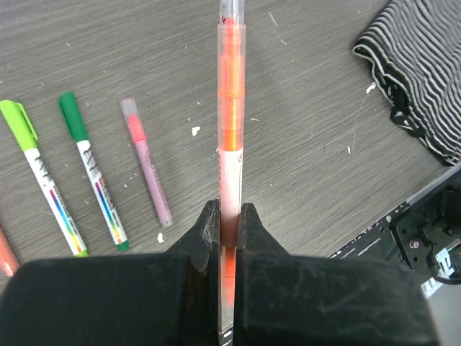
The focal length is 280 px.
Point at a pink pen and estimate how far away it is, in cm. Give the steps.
Location: (128, 104)
Edge pixels: (126, 98), (168, 225)
Apparent size = √((168 − 126)² + (225 − 98)²) = 134 px
Physical size ≈ 11.8 cm
Depth = focal length × physical size ÷ apparent size = 280 × 11.8 ÷ 134 = 24.7 cm
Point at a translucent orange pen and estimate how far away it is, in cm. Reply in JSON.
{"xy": [231, 28], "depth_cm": 9.3}
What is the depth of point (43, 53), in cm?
23.4
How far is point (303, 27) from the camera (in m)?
0.318
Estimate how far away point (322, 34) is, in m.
0.326
